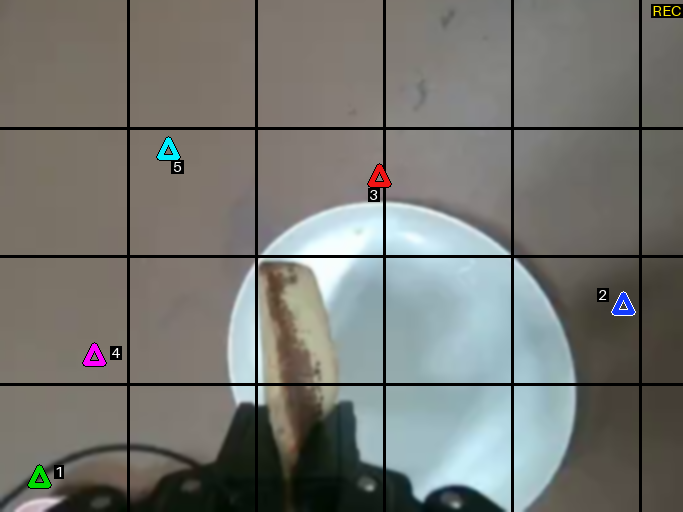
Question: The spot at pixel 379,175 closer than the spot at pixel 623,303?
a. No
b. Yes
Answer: a

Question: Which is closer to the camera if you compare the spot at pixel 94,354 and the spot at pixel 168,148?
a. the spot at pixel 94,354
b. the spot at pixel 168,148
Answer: b

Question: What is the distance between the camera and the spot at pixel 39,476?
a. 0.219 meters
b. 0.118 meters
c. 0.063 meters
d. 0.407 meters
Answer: d

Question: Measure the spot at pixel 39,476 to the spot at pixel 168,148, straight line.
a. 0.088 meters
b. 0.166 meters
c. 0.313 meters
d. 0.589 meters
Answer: c

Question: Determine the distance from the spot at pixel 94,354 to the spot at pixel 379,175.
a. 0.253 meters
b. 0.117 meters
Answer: a

